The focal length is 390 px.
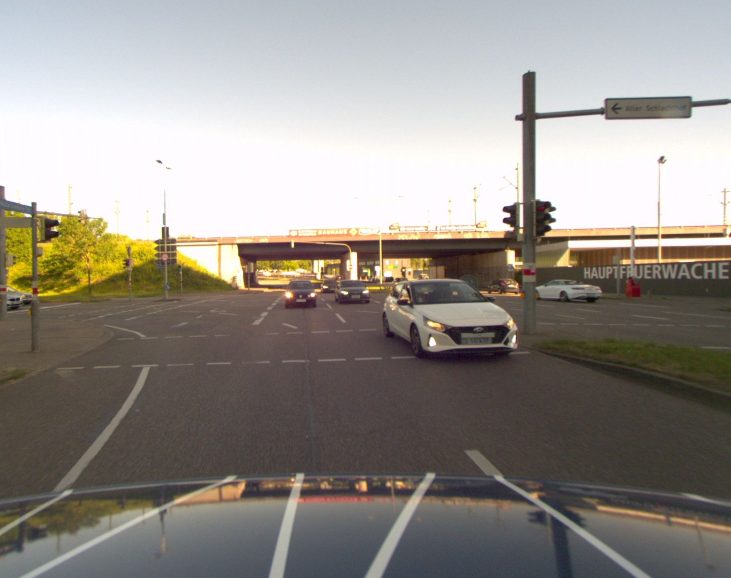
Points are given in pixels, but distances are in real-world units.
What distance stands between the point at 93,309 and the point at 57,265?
30980 millimetres

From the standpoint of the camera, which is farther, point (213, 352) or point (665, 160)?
point (665, 160)

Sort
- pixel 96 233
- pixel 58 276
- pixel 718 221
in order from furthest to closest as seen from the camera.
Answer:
1. pixel 718 221
2. pixel 58 276
3. pixel 96 233

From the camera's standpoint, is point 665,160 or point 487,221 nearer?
point 665,160

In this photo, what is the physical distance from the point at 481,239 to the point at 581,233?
11.1m

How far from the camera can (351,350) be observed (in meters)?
8.71

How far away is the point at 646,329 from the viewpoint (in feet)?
40.4

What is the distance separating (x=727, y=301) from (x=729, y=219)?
3617 centimetres

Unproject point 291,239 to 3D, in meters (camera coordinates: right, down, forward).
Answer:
(-9.92, -6.40, 49.06)

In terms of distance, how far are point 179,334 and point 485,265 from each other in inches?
2040

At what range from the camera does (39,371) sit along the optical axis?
6.74 meters

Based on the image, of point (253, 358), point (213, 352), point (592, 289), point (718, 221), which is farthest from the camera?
point (718, 221)

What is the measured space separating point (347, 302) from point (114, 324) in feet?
42.3

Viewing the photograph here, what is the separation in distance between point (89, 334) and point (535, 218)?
546 inches

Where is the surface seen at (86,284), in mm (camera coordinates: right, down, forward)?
(-31802, -449, 39147)

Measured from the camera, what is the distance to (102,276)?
4152 cm

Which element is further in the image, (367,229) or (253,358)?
(367,229)

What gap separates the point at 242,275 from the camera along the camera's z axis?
172 feet

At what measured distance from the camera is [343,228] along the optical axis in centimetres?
5043

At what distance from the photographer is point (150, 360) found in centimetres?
783

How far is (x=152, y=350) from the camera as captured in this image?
9010 millimetres

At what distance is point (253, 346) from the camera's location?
31.4 ft

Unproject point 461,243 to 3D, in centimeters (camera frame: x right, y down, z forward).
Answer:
(1194, -600, 5345)
